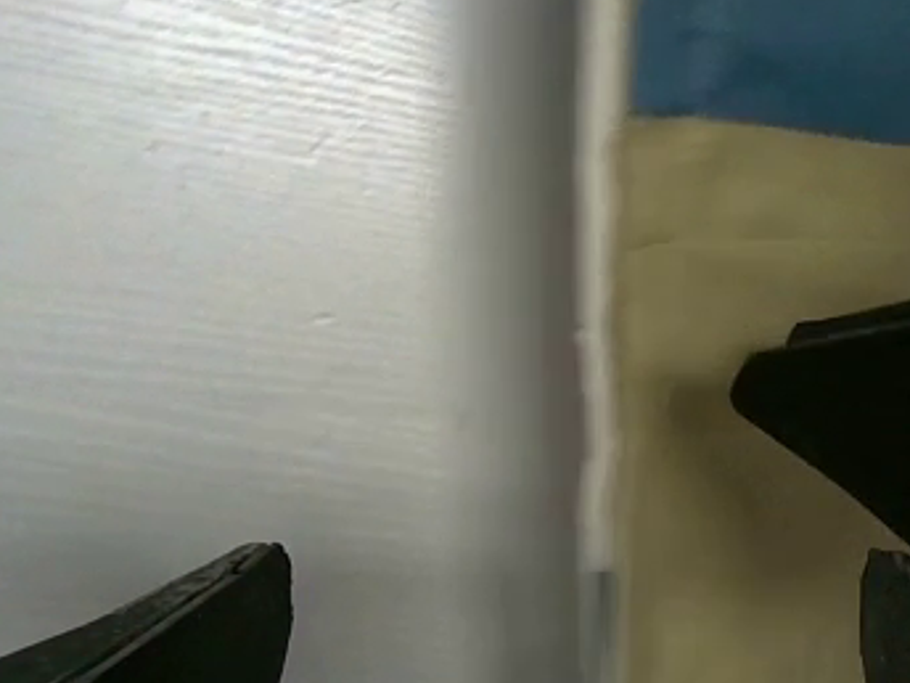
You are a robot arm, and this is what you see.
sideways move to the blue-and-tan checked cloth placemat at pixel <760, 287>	45 millimetres to the right
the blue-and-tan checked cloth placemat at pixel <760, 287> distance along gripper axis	129 millimetres
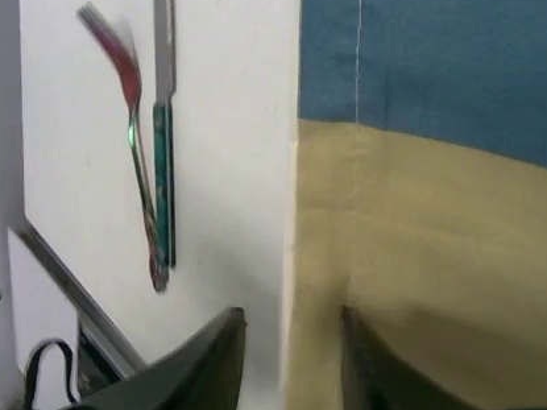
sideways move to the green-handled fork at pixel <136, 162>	127 millimetres to the left
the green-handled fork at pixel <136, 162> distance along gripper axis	216 millimetres
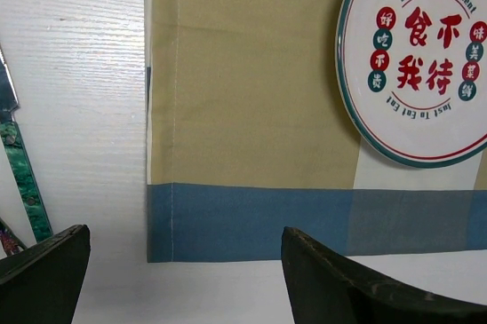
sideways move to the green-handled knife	131 millimetres to the left
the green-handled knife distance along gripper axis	126 millimetres
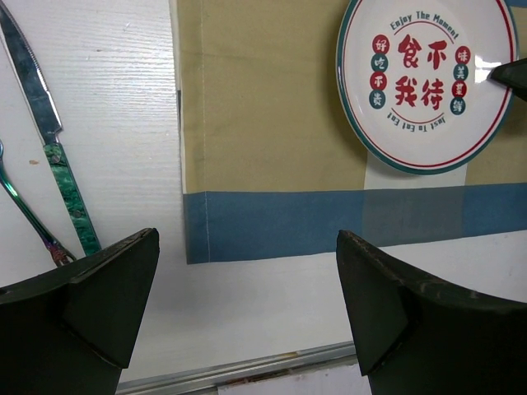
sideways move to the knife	159 millimetres to the left
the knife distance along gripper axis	113 millimetres
